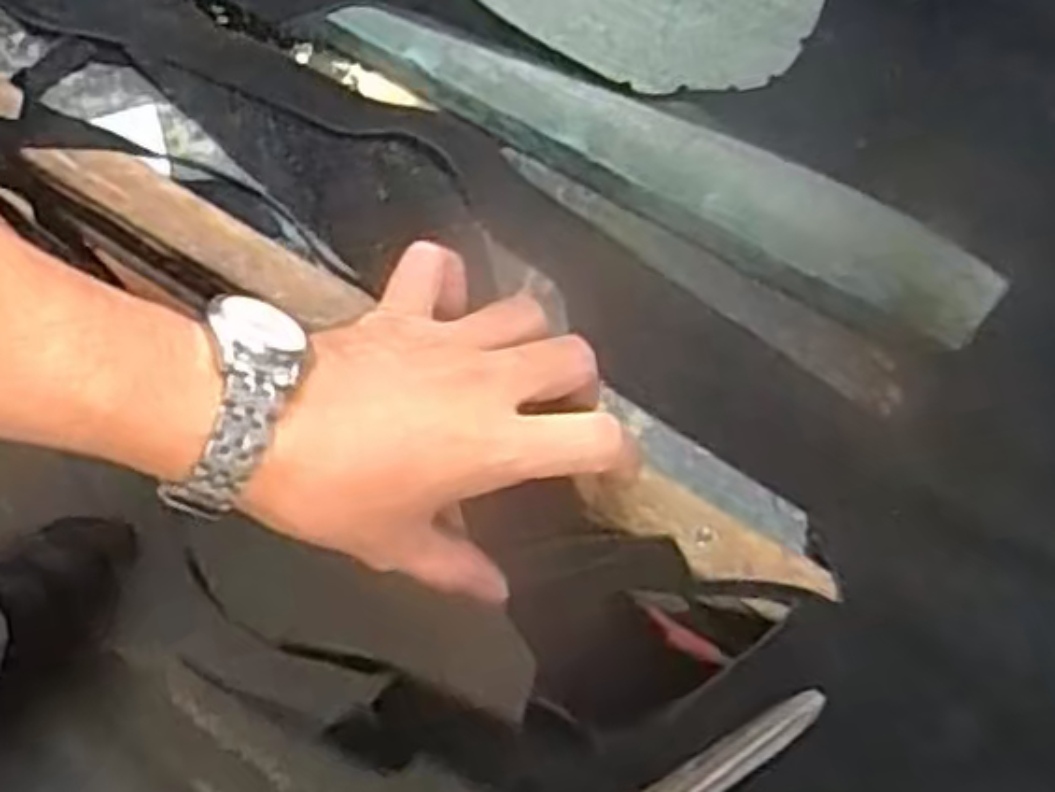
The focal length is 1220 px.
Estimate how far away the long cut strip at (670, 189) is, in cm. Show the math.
Edges: (349, 5), (983, 322)
Physical size ≈ 32.4 cm
Size in pixels = sqrt((983 - 349)^2 + (322 - 5)^2) = 709 px
Depth = focal length * physical size / size in pixels = 1220 * 32.4 / 709 = 55.8 cm
